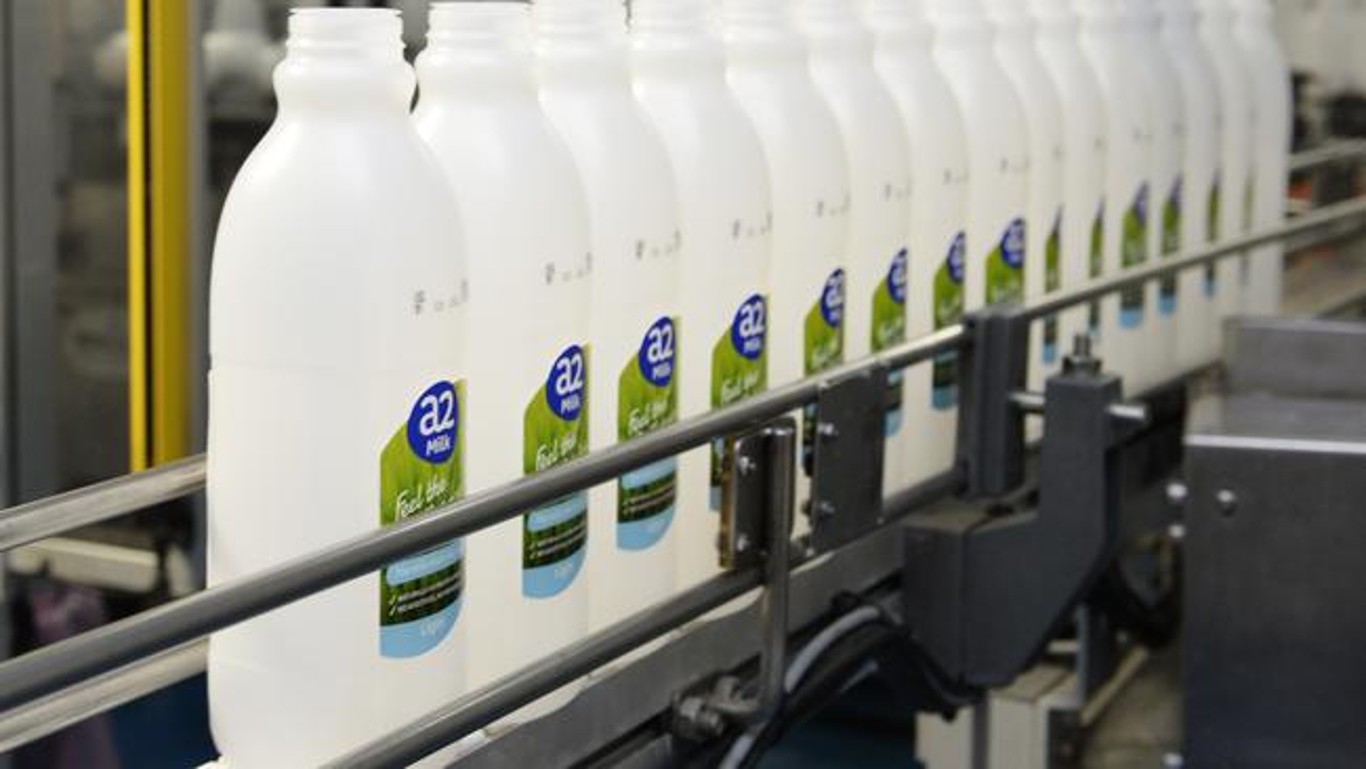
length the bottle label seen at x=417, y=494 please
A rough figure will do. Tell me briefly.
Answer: Somewhere around 4 in.
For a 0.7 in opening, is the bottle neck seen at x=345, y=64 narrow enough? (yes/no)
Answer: no
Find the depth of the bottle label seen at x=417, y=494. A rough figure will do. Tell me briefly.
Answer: 38 in, roughly.
